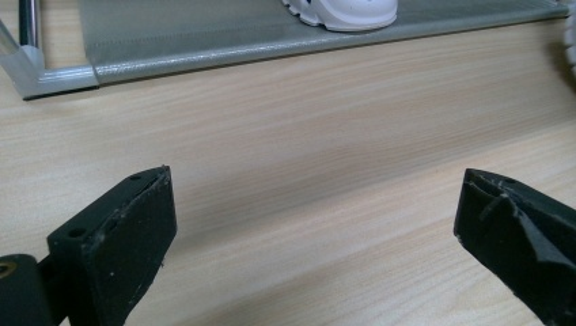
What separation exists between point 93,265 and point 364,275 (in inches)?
4.64

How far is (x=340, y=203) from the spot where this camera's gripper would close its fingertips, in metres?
0.049

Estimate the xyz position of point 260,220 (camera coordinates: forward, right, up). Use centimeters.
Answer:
(14.5, -1.4, -2.8)

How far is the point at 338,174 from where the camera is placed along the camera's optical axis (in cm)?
16.6

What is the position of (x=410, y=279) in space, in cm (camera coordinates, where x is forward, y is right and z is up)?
(14.5, 6.1, -5.7)

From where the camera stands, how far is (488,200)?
0.078 meters

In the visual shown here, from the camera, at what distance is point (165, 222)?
84 millimetres

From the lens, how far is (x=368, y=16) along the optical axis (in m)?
0.201

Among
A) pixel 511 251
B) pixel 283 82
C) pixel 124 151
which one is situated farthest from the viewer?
pixel 283 82

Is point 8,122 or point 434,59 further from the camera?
point 434,59

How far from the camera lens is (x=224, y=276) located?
0.130m

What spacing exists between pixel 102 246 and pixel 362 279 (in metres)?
0.115

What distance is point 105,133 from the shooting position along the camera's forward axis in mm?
151

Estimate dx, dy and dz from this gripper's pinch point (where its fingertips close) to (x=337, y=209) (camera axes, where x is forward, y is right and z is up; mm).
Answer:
(42, 16, -17)

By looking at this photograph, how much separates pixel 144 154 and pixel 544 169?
0.250m

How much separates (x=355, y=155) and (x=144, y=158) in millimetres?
115

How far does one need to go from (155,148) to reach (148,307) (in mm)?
75

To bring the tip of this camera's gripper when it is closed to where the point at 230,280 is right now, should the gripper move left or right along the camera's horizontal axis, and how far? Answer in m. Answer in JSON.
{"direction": "left", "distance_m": 0.035}

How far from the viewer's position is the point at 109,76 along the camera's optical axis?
6.32 inches

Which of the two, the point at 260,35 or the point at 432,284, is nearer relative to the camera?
the point at 432,284

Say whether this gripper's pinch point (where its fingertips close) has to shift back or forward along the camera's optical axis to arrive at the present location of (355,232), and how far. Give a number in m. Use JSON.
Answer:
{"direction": "forward", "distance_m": 0.037}

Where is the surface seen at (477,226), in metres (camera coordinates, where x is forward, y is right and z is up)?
(0.083, 0.053, -0.018)

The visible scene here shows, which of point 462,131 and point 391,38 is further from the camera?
point 391,38

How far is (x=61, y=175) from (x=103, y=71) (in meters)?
0.060

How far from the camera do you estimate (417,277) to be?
14.6cm

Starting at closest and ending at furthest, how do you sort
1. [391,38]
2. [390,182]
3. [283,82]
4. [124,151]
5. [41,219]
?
[41,219]
[124,151]
[390,182]
[283,82]
[391,38]

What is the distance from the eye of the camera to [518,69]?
0.807ft
